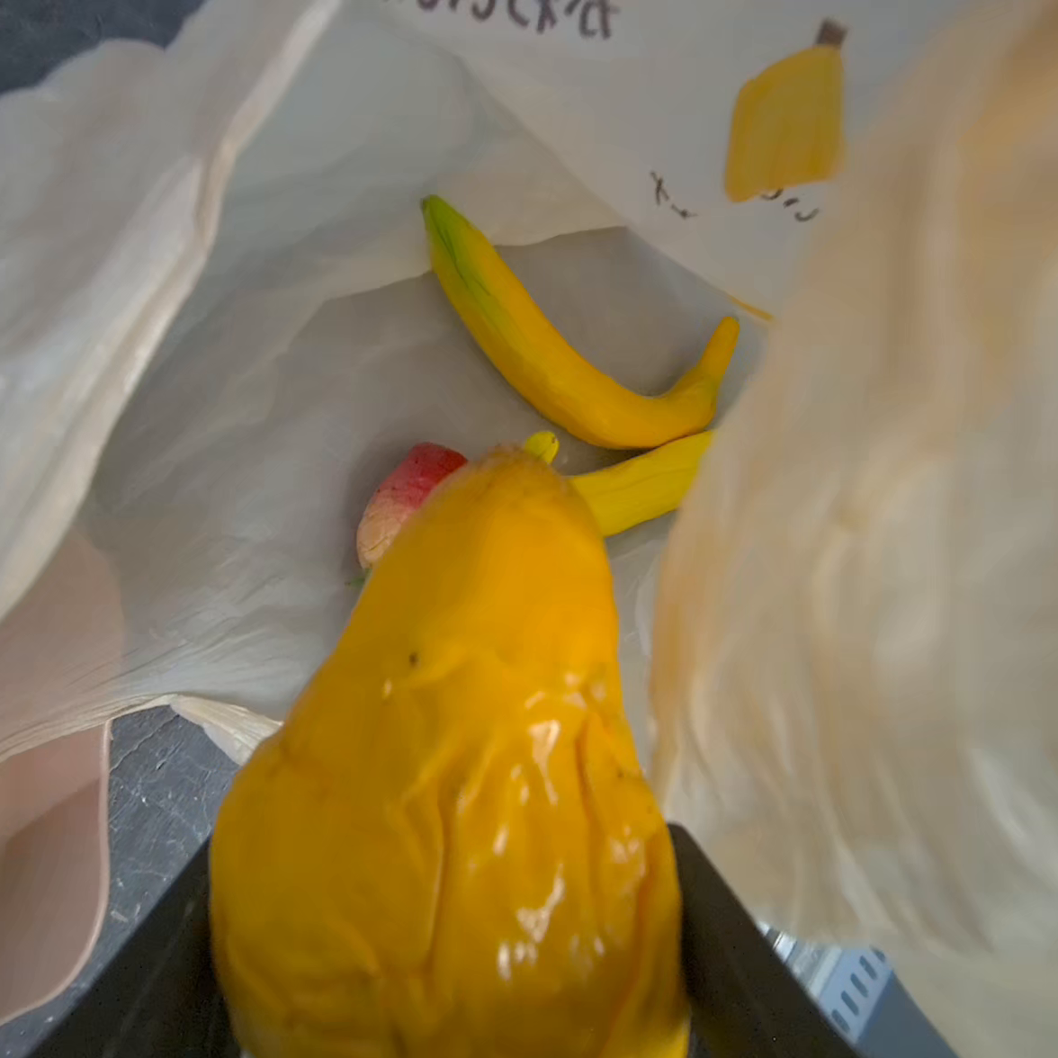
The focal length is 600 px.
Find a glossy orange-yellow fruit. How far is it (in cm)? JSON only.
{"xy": [452, 748], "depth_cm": 6.7}
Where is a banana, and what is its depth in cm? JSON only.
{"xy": [555, 365], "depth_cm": 28.1}
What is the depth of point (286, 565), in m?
0.267
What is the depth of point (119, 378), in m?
0.072
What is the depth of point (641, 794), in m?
0.073
